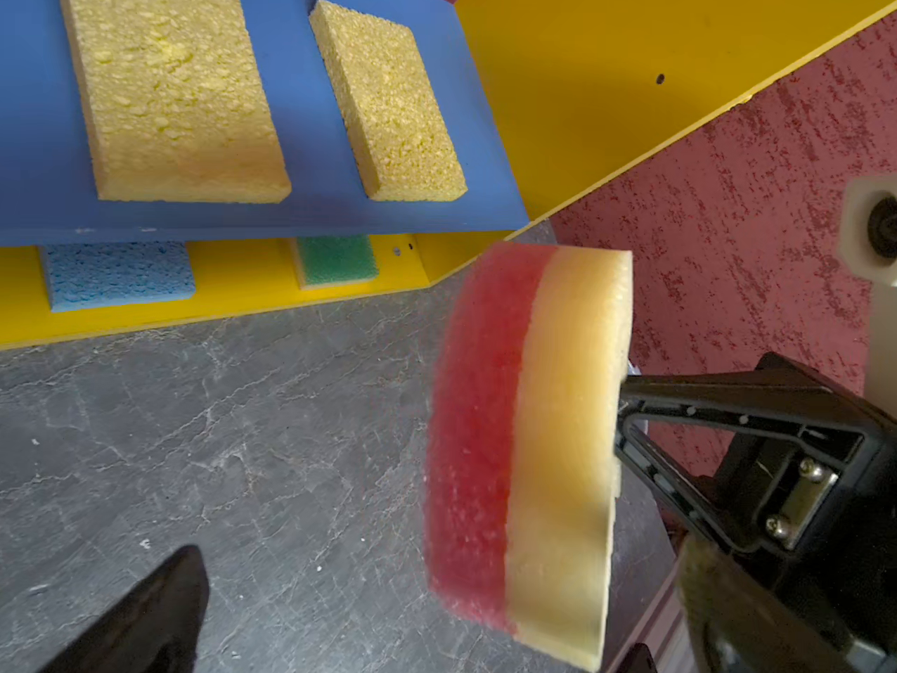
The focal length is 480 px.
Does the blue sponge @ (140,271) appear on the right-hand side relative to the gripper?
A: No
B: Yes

A

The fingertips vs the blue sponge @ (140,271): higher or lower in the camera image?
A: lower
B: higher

A

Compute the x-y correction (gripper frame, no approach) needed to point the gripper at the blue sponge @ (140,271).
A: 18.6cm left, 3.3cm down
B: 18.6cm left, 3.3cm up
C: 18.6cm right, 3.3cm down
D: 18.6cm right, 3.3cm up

A

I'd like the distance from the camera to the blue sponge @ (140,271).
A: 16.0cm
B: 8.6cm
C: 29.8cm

C

